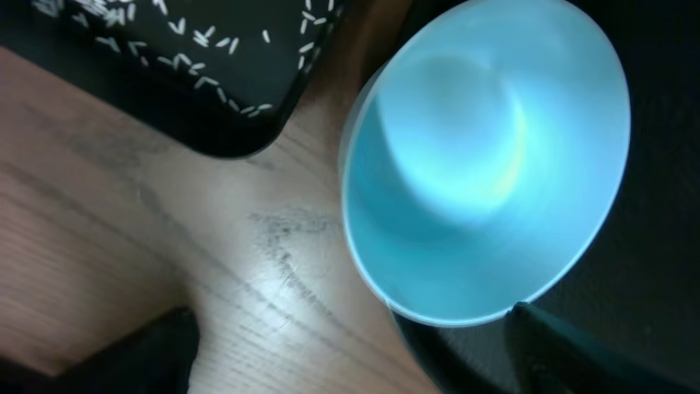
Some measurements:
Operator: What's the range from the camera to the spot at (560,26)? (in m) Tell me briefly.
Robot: Depth: 0.119 metres.
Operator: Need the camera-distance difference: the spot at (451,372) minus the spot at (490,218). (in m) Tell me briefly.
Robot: Just about 0.037 metres.
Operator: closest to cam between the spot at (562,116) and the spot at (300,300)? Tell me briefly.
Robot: Should be the spot at (562,116).
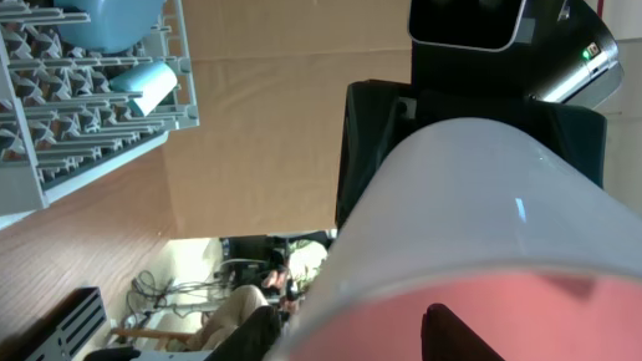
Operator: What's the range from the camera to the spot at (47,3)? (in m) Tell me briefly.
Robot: Depth: 0.535 metres.
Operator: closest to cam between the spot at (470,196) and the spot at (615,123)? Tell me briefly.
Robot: Should be the spot at (470,196).
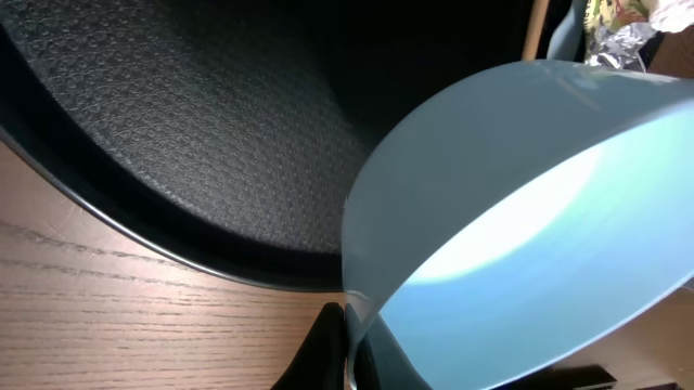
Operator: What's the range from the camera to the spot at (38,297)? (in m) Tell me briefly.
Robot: Depth: 0.169 metres.
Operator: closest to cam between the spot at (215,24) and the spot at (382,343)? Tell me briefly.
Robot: Should be the spot at (382,343).
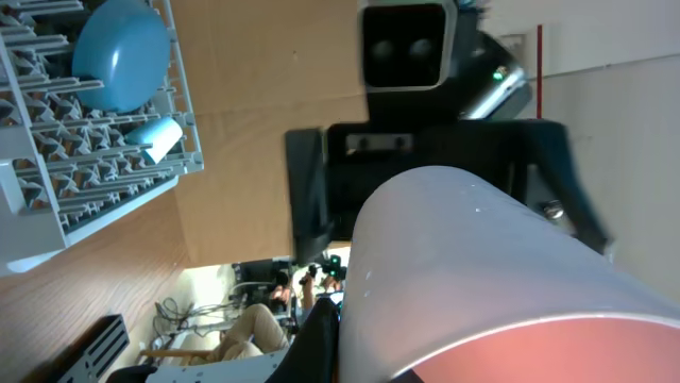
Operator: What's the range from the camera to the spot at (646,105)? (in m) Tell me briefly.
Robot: Depth: 2.349 metres.
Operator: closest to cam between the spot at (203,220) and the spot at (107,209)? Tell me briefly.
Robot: Should be the spot at (107,209).
